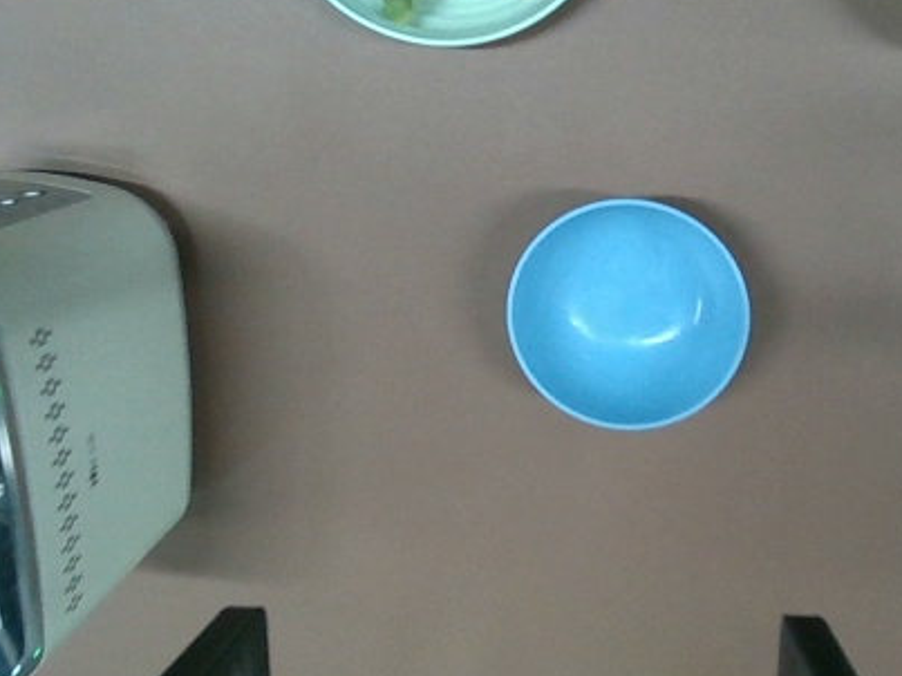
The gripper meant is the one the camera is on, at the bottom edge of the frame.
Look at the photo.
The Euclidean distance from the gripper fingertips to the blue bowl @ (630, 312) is 37cm.
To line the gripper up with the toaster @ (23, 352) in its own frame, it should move 25cm left and 3cm up.
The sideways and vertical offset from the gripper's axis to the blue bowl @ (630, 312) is 4cm right and 4cm up.
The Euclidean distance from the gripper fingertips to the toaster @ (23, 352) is 36cm.
